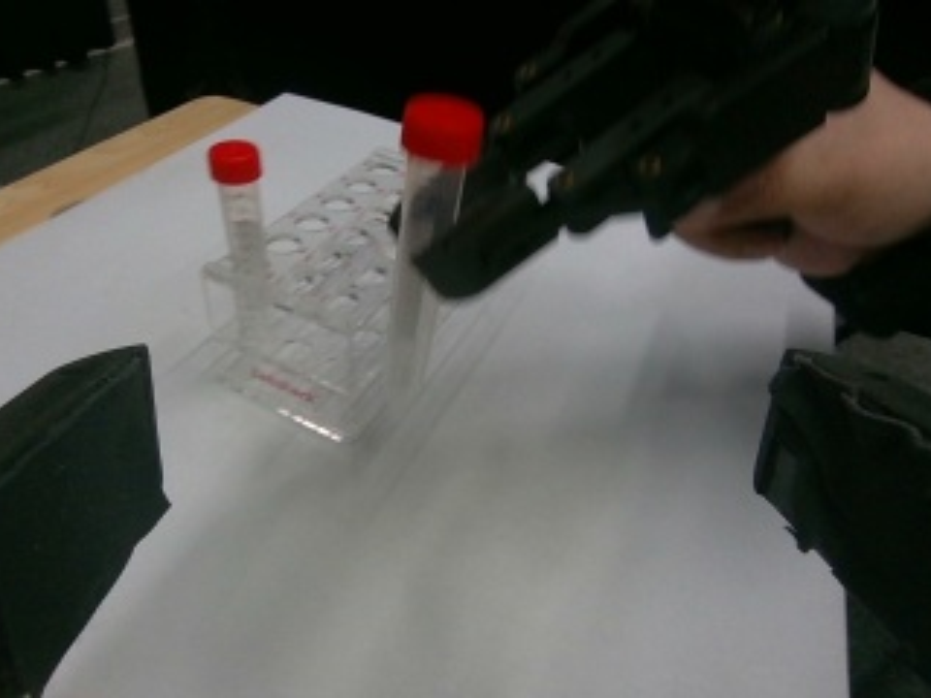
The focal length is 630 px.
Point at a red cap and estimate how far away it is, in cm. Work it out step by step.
Position in the image: (443, 117)
Edges: (402, 122), (480, 134)
Size in pixels = √((480 - 402)² + (134 - 122)²) = 79 px
Physical size ≈ 2.0 cm
Distance = focal length · physical size / size in pixels = 630 · 2.0 / 79 = 15.9 cm
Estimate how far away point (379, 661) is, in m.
0.23
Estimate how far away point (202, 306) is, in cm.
37.4
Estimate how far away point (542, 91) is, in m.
0.20
